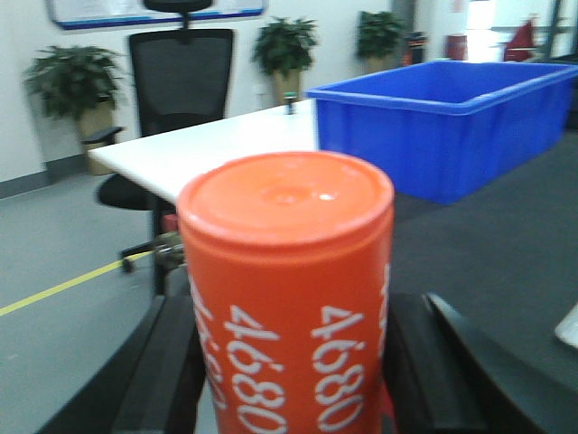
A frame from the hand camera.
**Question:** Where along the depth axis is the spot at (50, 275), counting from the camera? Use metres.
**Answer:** About 2.17 metres.

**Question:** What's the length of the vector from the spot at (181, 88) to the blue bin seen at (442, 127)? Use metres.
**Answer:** About 1.56 metres.

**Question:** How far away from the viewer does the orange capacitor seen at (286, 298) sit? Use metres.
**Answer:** About 0.08 metres.

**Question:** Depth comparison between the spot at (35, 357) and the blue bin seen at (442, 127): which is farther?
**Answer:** The spot at (35, 357).

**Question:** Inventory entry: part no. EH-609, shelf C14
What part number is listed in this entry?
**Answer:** The part number listed is EH-609.

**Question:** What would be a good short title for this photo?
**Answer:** Orange cylinder close up in a workroom

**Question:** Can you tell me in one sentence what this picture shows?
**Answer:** An orange-red cylinder with white numbers printed on its side is seen close up in a room with a table, an office chair, a blue bin and potted plants.

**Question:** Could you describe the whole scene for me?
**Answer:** A glossy orange-red cylinder with rows of white digits stands out in front, with dark gripper parts on either side of it. Behind it are a white tabletop, a large blue bin and a black office chair on a grey floor. Potted plants are blurred in the background near the pale wall.

